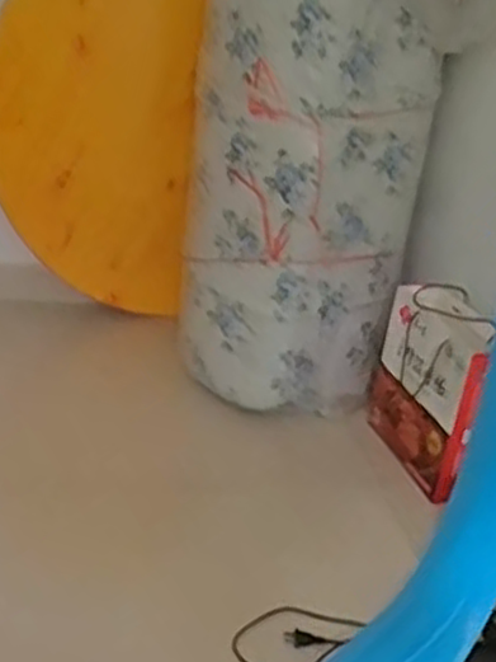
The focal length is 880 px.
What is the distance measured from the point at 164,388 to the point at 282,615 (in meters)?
0.676

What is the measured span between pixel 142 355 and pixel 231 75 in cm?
65.2

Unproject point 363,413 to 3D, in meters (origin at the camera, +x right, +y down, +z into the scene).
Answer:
(0.240, 0.173, 1.870)

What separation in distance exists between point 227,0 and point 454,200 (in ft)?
1.945

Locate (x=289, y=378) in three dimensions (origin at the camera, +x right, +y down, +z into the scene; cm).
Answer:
(8.3, 9.4, 177.9)

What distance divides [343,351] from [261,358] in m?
0.193

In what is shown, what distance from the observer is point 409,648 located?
630 millimetres

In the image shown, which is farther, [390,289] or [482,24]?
[390,289]

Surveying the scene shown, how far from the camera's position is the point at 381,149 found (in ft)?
5.561

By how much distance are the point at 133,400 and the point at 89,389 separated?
0.351ft

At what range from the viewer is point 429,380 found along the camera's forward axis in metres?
1.655

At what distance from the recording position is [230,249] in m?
1.771

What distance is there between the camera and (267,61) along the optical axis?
62.98 inches

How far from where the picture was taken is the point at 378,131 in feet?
5.488

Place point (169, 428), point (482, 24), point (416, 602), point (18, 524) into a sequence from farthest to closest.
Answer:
point (18, 524) → point (169, 428) → point (482, 24) → point (416, 602)

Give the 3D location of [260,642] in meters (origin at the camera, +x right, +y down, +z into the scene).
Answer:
(0.018, 0.465, 1.322)

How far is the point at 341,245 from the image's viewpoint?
1746mm

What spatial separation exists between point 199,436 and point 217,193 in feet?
1.609

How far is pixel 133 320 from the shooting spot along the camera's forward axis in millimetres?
2129

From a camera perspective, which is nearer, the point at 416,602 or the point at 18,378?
the point at 416,602

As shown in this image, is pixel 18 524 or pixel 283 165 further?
pixel 18 524

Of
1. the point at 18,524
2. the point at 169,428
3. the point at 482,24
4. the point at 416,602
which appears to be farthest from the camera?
the point at 18,524

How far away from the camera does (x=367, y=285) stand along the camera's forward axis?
5.986 ft
